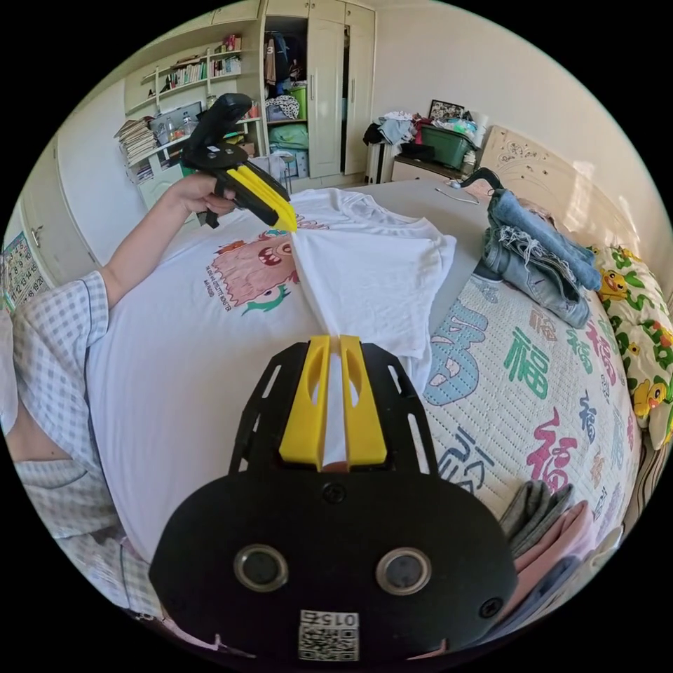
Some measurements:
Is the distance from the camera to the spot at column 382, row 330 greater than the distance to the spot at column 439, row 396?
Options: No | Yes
Yes
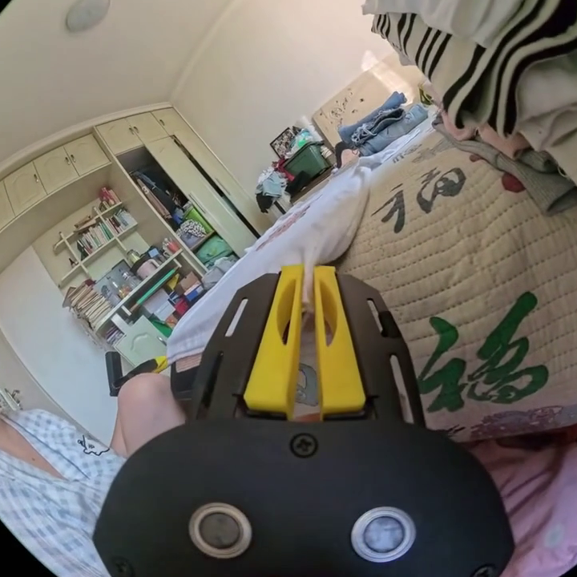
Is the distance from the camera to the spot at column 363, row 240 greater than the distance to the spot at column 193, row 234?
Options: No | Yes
No
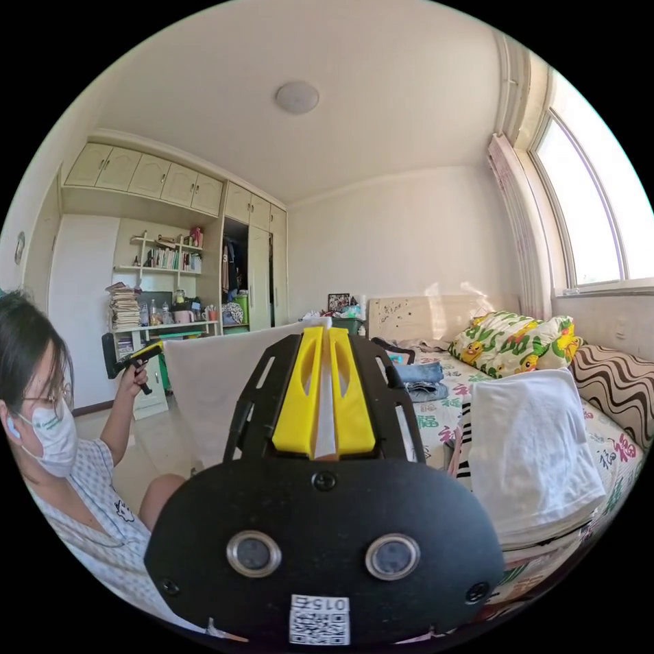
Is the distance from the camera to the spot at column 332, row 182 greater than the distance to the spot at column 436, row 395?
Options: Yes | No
Yes
